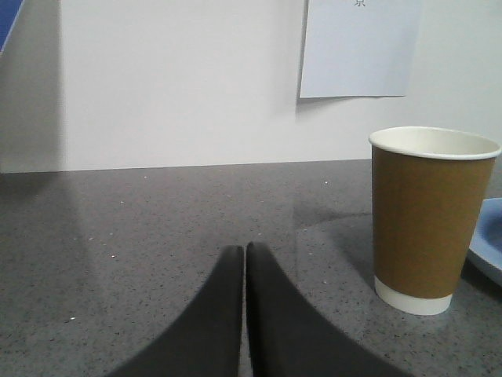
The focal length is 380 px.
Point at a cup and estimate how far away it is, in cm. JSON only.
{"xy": [431, 173], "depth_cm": 25.6}
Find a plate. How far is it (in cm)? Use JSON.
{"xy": [485, 243], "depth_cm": 37.9}
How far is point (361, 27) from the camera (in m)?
0.632
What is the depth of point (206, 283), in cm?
9.1
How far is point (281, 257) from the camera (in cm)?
37.8
